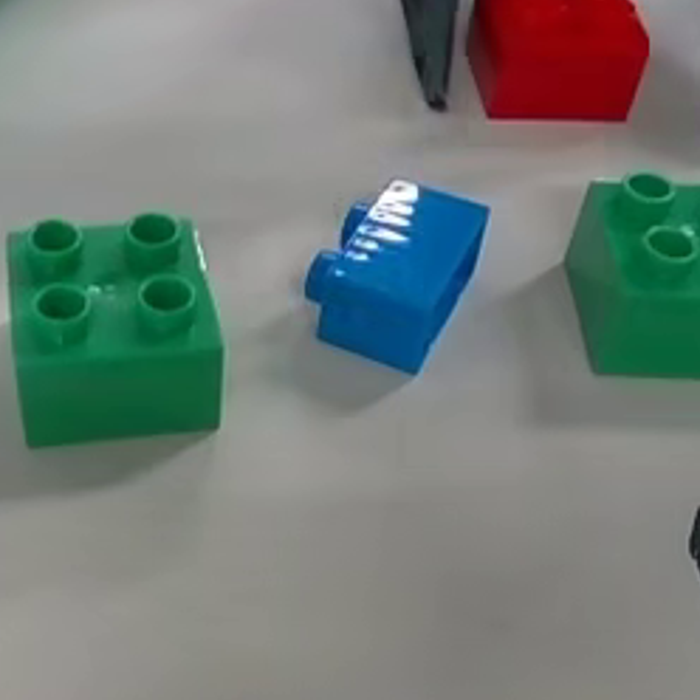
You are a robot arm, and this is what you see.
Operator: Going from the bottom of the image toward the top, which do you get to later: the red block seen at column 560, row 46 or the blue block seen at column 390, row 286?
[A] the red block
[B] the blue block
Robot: A
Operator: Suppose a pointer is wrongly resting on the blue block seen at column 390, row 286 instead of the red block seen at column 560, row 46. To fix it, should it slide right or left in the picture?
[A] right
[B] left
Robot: A
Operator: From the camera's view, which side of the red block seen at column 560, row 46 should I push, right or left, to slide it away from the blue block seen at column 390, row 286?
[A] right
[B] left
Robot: B
